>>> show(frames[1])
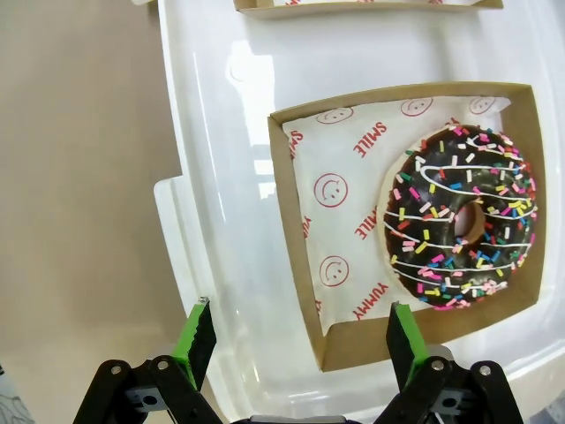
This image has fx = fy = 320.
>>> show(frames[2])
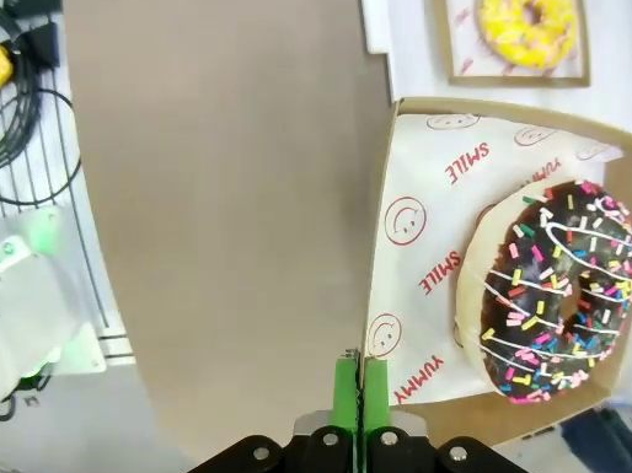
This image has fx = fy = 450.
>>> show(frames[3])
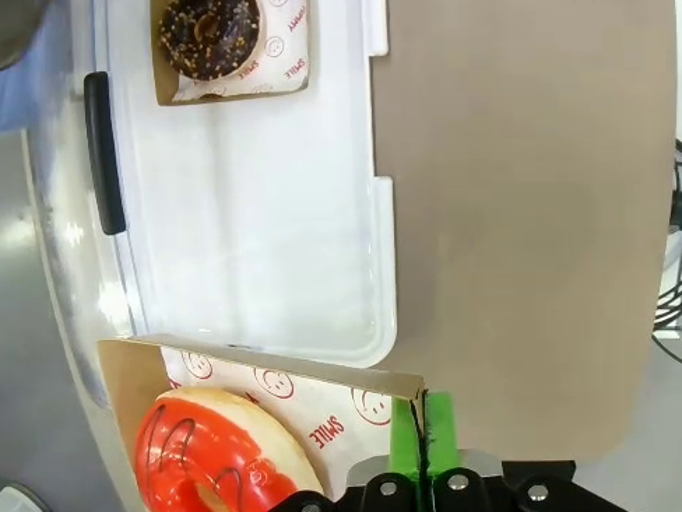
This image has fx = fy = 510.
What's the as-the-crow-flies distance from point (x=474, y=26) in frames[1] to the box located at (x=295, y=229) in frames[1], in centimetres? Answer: 16.4
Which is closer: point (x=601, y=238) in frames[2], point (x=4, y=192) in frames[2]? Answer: point (x=601, y=238) in frames[2]
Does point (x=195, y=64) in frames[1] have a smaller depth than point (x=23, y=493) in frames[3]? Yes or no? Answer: yes
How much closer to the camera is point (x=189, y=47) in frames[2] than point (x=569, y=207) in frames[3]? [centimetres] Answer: 6.7
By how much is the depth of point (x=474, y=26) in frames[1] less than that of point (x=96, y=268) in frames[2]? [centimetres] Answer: 38.9
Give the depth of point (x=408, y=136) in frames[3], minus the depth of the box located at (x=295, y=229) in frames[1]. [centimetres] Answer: 25.8
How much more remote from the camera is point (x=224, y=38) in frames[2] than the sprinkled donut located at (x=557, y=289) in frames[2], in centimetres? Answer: 19.3
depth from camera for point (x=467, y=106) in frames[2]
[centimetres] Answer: 14.9
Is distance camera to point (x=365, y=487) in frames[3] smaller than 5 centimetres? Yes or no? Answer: no
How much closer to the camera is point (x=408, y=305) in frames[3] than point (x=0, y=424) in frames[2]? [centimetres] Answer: 94.8
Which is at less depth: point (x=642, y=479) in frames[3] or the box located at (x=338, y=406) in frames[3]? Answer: box located at (x=338, y=406) in frames[3]
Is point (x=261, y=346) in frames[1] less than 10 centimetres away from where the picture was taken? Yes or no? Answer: no
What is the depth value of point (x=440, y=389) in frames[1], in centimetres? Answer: 7.6
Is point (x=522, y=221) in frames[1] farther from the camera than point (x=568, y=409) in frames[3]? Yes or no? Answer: no
